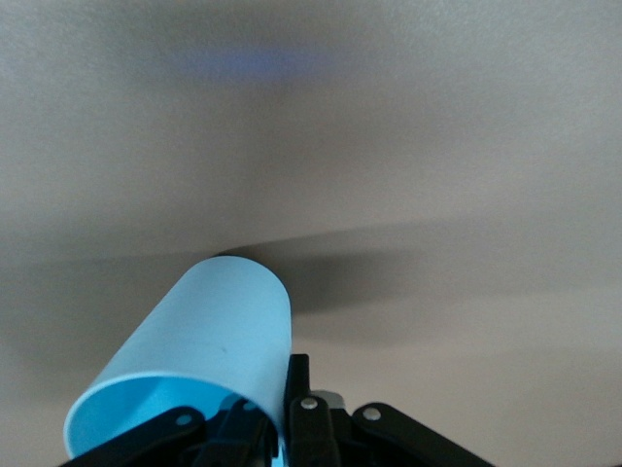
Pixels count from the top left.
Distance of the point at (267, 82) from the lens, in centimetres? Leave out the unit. 14.1
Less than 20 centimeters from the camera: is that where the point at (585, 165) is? Yes.
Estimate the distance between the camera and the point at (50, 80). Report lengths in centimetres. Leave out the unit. 14.3
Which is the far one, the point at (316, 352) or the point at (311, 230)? point at (316, 352)
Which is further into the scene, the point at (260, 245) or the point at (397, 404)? point at (397, 404)
